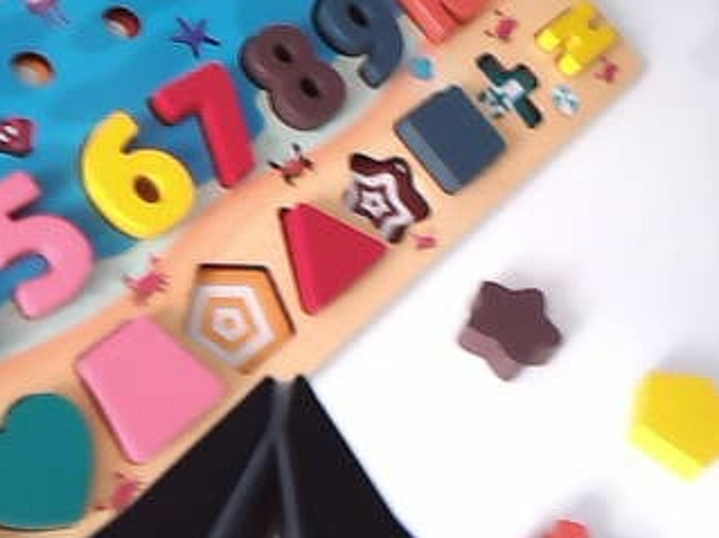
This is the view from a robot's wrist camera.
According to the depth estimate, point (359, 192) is 0.38 metres from the camera.
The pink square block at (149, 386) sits 0.31 metres from the camera.
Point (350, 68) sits 0.40 metres from the camera.
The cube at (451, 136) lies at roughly 0.41 metres from the camera.
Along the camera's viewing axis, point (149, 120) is 0.35 metres out.
